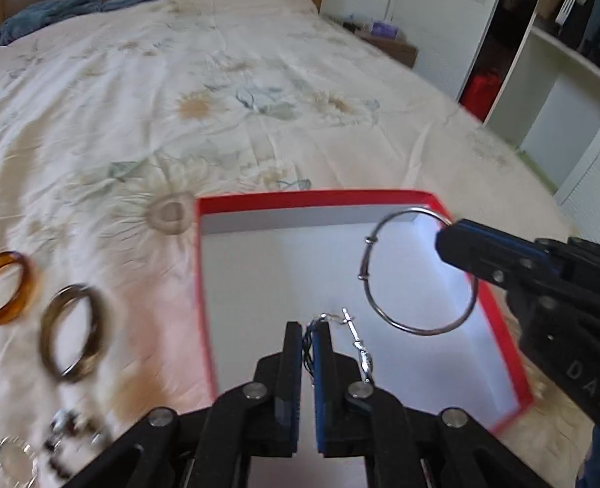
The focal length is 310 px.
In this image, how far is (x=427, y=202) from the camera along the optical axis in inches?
10.32

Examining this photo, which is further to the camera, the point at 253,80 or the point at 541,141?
the point at 541,141

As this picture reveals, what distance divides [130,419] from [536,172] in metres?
1.893

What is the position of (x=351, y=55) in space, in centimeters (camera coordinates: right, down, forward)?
(12.3, -46.2, 63.8)

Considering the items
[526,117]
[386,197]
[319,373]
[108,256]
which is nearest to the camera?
[319,373]

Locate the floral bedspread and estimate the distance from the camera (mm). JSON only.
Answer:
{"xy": [163, 89], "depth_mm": 392}

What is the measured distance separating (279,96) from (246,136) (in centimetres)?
12.4

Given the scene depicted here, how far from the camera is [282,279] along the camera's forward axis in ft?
0.724

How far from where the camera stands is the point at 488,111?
1218 mm

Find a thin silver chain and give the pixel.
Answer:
(362, 353)

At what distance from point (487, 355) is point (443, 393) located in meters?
0.051

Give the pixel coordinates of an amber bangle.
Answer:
[6, 313]

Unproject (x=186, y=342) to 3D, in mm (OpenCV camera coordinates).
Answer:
(-76, 66, 187)

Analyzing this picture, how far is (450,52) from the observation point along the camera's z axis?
1.190 metres

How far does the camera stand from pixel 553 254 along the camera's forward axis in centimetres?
9.8

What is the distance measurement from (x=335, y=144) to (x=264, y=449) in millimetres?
321

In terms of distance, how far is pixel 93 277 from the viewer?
19.1 cm

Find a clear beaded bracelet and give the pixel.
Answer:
(16, 462)

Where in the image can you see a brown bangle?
(73, 371)

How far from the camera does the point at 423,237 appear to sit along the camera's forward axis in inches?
10.60

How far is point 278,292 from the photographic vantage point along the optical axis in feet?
0.703

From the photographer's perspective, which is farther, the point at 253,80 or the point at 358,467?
the point at 253,80

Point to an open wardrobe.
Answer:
[585, 15]
